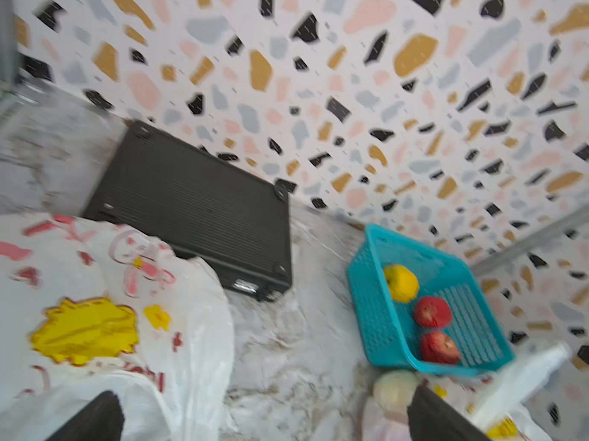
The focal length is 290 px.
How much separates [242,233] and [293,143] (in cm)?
23.5

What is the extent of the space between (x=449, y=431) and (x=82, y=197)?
1.481ft

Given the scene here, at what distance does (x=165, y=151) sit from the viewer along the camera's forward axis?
1.382 feet

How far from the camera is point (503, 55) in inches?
19.96

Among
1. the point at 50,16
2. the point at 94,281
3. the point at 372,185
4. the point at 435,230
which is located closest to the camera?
the point at 94,281

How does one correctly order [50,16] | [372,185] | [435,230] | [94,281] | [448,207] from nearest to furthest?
[94,281] → [50,16] → [372,185] → [448,207] → [435,230]

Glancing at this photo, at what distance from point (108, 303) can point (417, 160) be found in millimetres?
610

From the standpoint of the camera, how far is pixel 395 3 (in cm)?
43.6

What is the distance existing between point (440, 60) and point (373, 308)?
0.39 meters

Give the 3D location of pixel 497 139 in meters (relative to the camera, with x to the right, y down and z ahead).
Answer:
(0.394, -0.146, 0.622)

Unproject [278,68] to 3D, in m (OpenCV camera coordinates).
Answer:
(-0.028, -0.227, 0.476)

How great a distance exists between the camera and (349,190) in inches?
26.82

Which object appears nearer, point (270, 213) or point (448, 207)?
point (270, 213)

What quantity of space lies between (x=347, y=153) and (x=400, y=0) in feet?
0.78

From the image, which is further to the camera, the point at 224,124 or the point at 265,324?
the point at 224,124

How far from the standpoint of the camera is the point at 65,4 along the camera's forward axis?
1.246ft

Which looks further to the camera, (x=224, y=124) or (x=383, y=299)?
(x=224, y=124)

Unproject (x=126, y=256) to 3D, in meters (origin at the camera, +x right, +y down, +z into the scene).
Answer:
(-0.168, 0.034, 0.270)

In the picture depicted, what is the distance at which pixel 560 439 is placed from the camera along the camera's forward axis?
26.23 inches

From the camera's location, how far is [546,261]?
79.8cm

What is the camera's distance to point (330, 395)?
1.402ft

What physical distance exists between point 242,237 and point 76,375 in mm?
252

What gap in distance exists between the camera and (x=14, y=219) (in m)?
0.23
